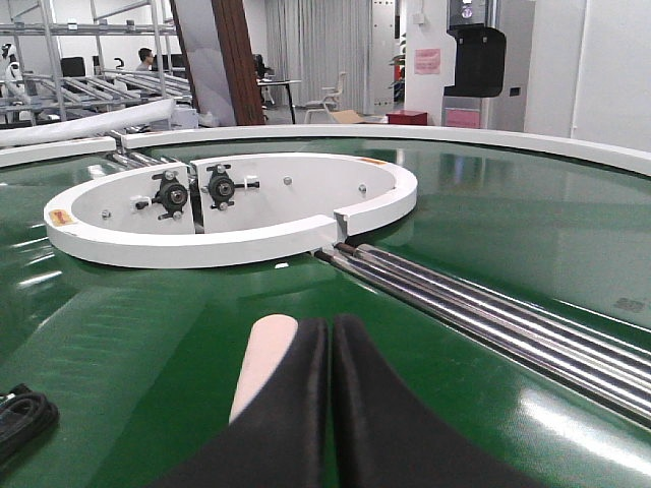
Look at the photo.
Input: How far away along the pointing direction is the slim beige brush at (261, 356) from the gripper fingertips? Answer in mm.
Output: Approx. 199 millimeters
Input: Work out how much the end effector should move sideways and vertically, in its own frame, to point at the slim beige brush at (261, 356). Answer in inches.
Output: 1.7 inches to the left / 5.6 inches down
